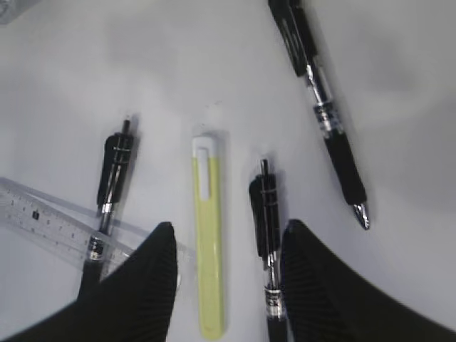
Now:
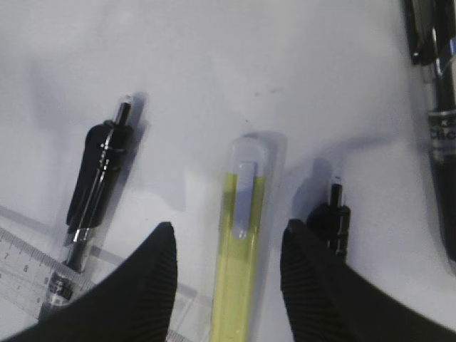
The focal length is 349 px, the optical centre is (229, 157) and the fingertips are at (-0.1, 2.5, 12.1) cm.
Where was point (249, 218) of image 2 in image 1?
[209, 187]
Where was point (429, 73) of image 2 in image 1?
[306, 79]
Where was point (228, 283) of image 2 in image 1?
[203, 236]
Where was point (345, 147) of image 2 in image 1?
[267, 134]
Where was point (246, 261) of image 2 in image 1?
[212, 216]
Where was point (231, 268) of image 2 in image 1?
[203, 224]
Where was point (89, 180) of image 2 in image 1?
[108, 172]
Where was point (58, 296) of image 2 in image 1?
[94, 253]
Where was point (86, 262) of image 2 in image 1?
[111, 230]
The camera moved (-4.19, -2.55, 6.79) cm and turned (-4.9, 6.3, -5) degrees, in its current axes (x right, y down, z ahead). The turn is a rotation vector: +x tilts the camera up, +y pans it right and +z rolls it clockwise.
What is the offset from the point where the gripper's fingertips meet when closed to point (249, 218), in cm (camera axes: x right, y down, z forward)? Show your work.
Match in image 1: (209, 187)
Lens distortion: small
With the camera's turn undone = (209, 187) rotated by (4.9, -6.3, 5) degrees = (169, 154)
Parallax in x = 169 - 249 = -80 px
Pixels from centre = 169 - 229 = -60 px
Depth = (focal length * move right - pixels from centre * move ahead) / parallax = (349 * (-4.19) - (-60) * 6.79) / (-80) = (-1462.31 - (-407.4)) / (-80) = -1054.91 / (-80) = 13.2 cm
Right of the camera = (x - centre x) * depth / focal length = (249 - 229) * 13.2 / 349 = 0.8 cm
Down from the camera = (y - centre y) * depth / focal length = (218 - 157) * 13.2 / 349 = 2.3 cm
Offset = (right, down, depth) - fingertips = (0.8, 2.3, 13.2) - (-0.1, 2.5, 12.1) = (0.9, -0.2, 1.1) cm
Is that point where the fingertips would close? maybe
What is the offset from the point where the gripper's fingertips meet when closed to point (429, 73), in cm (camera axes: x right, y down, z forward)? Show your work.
Match in image 1: (306, 79)
Lens distortion: small
With the camera's turn undone = (306, 79) rotated by (4.9, -6.3, 5) degrees = (276, 54)
Parallax in x = 276 - 429 = -153 px
Pixels from centre = 276 - 229 = 47 px
Depth = (focal length * move right - pixels from centre * move ahead) / parallax = (349 * (-4.19) - 47 * 6.79) / (-153) = (-1462.31 - 319.13) / (-153) = -1781.44 / (-153) = 11.6 cm
Right of the camera = (x - centre x) * depth / focal length = (429 - 229) * 11.6 / 349 = 6.6 cm
Down from the camera = (y - centre y) * depth / focal length = (73 - 157) * 11.6 / 349 = -2.8 cm
Offset = (right, down, depth) - fingertips = (6.6, -2.8, 11.6) - (-0.1, 2.5, 12.1) = (6.7, -5.3, -0.5) cm
Is that point where the fingertips would close? no
